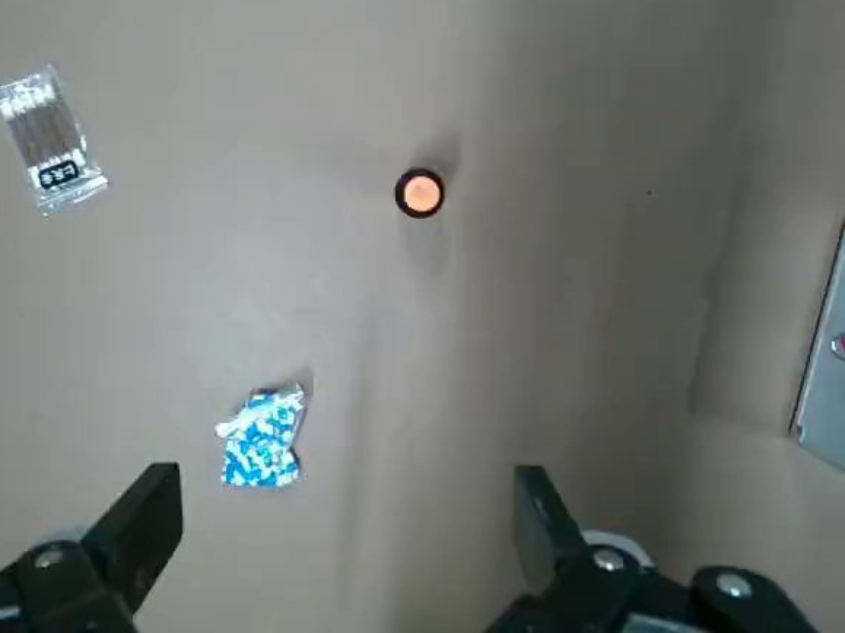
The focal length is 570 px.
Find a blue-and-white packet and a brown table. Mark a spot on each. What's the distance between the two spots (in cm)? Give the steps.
Blue-and-white packet: pixel (260, 439), depth ≈ 59.6 cm
Brown table: pixel (566, 108), depth ≈ 55.2 cm
Difference across the image ≈ 45.6 cm
Depth difference = 59.6 - 55.2 = 4.4 cm
Total distance = sqrt(difference across the image^2 + depth difference^2) = sqrt(45.6^2 + 4.4^2) = 45.8 cm
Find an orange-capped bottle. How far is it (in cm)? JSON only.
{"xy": [419, 193], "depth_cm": 47.7}
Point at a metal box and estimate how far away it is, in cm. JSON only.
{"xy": [822, 358], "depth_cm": 57.5}
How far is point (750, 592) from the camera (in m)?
0.09
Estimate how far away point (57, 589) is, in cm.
8.8
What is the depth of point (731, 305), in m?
0.59
